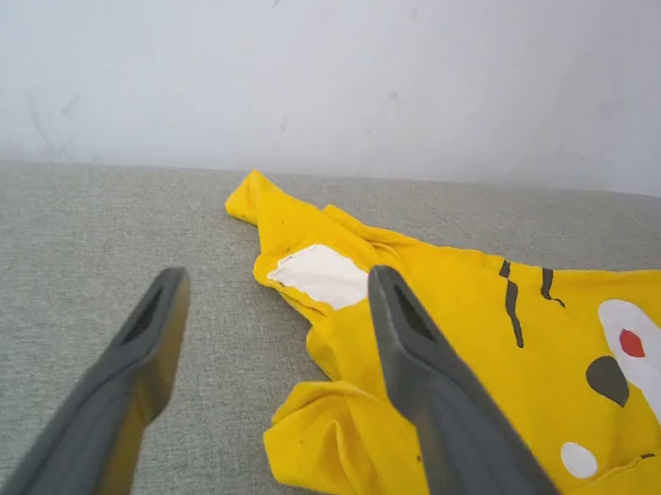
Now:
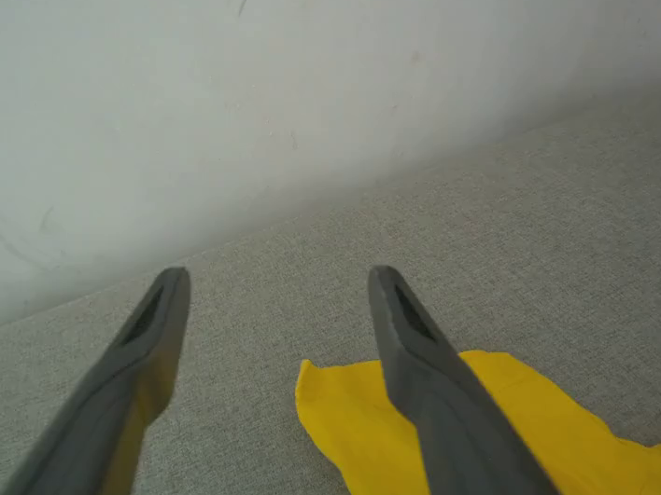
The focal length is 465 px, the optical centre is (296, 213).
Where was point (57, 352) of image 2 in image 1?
[52, 171]
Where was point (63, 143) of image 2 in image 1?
[109, 42]
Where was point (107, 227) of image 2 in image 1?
[113, 129]
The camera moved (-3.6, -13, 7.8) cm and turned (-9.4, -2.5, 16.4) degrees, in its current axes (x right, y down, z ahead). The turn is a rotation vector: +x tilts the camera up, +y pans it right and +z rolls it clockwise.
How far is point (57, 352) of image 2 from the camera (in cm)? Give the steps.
Match in image 1: (52, 171)
Lens distortion: small
With the camera's turn undone = (52, 171) rotated by (9.4, 2.5, -16.4) degrees = (61, 164)
Parallax in y = 164 - 352 = -188 px
Pixels from centre = 164 - 213 = -49 px
Depth = (focal length · move down - pixels from centre · move ahead) / parallax = (465 · (-13) - (-49) · 7.8) / (-188) = (-6045 - (-382.2)) / (-188) = -5662.8 / (-188) = 30.1 cm
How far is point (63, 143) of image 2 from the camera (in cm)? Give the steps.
Match in image 1: (109, 42)
Lens distortion: small
With the camera's turn undone = (109, 42) rotated by (9.4, 2.5, -16.4) degrees = (67, 17)
Parallax in y = 17 - 143 = -126 px
Pixels from centre = 17 - 213 = -196 px
Depth = (focal length · move down - pixels from centre · move ahead) / parallax = (465 · (-13) - (-196) · 7.8) / (-126) = (-6045 - (-1528.8)) / (-126) = -4516.2 / (-126) = 35.8 cm
